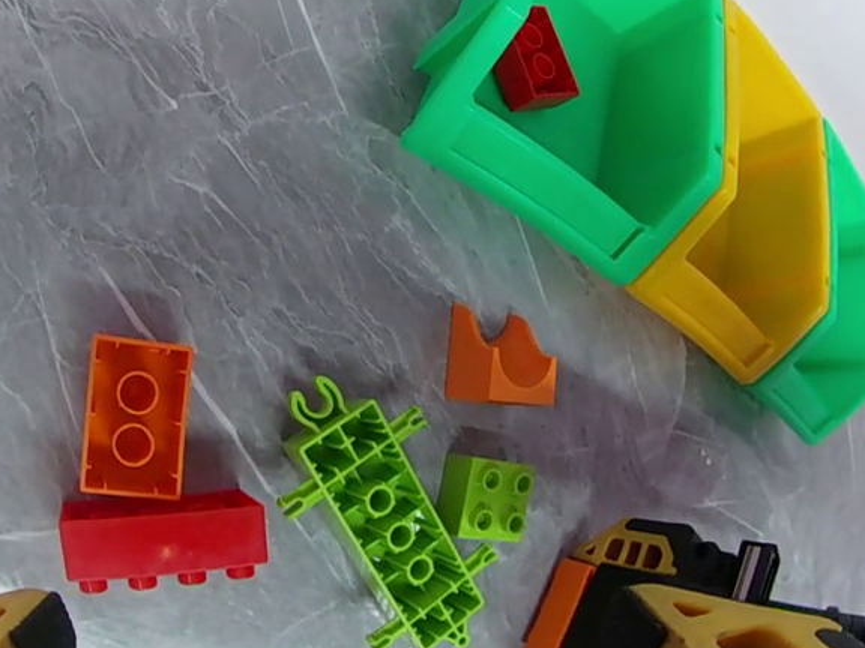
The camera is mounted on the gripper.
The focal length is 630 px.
### Relative to the gripper's fingertips, which is closer, the small lime brick at column 482, row 491 or the yellow bin at column 742, row 279?
small lime brick

### are the fingers sitting to the left of the orange brick at column 132, row 453? Answer yes or no.
No

### To drag the yellow bin at column 742, row 279 across to the orange brick at column 132, row 453, does it go up or down in the image?
down

### Okay, so there's the orange brick at column 132, row 453. Is the yellow bin at column 742, row 279 farther from the camera than that, or closer?
farther

